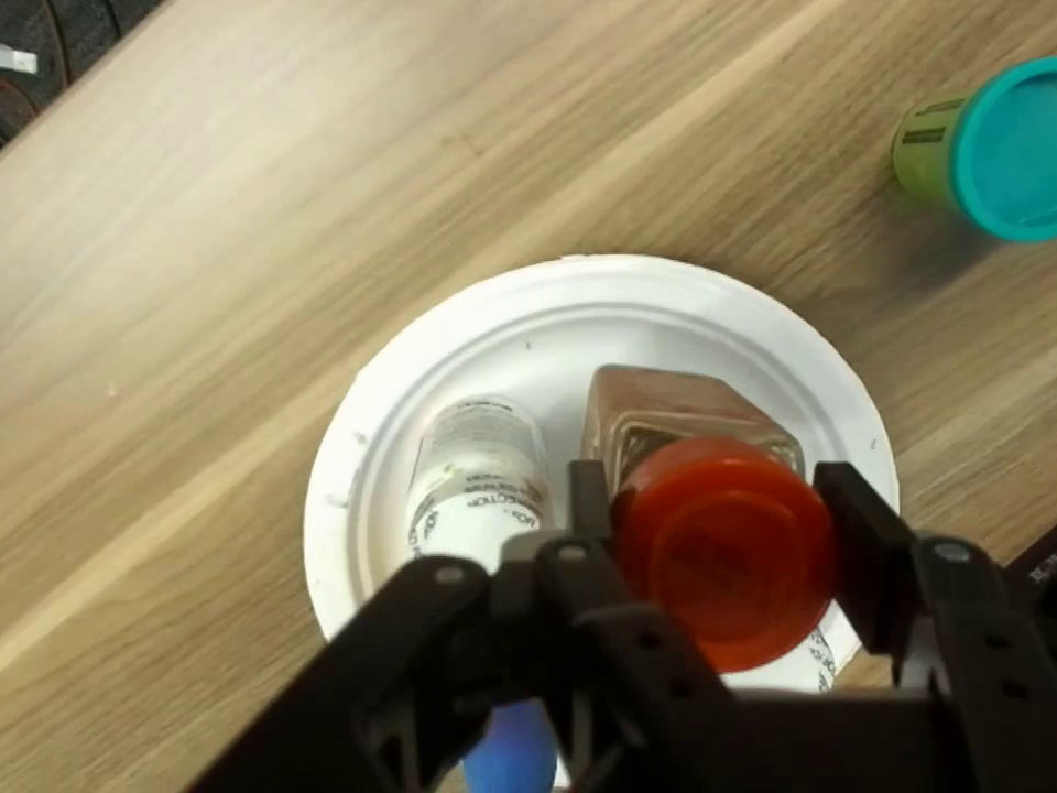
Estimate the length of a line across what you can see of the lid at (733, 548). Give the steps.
Physical size ≈ 4.5 cm
Edge pixels: (639, 459), (816, 626)
Size in the image = √((816 - 639)² + (626 - 459)²) = 243 px
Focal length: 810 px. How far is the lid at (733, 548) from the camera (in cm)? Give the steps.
Distance from the camera = focal length · physical size / size in the image = 810 · 4.5 / 243 = 15.0 cm
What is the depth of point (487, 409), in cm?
27.3
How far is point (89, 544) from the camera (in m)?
0.302
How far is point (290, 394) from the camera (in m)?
0.290
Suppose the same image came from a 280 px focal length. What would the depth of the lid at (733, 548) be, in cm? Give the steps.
Distance from the camera = focal length · physical size / size in the image = 280 · 4.5 / 243 = 5.2 cm
